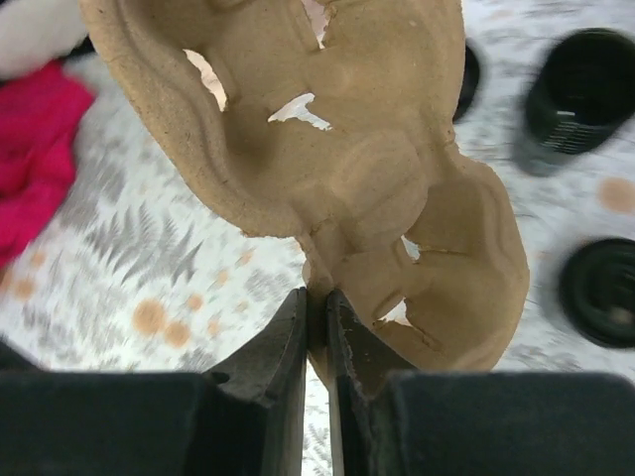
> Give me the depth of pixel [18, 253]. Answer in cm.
53.8 cm
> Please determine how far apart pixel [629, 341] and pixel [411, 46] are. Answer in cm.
31.3 cm
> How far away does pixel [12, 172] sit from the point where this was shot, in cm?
53.1 cm
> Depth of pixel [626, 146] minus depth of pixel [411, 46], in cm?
32.7 cm
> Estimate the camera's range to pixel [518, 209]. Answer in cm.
45.9 cm
